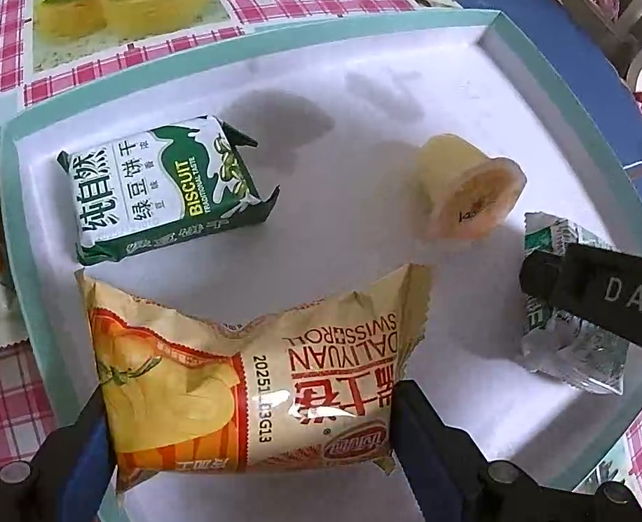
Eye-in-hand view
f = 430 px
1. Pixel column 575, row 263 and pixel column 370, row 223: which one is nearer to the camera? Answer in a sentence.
Pixel column 575, row 263 is nearer the lens.
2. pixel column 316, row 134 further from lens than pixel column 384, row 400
Yes.
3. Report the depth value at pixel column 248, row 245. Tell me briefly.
Close to 16.4 centimetres.
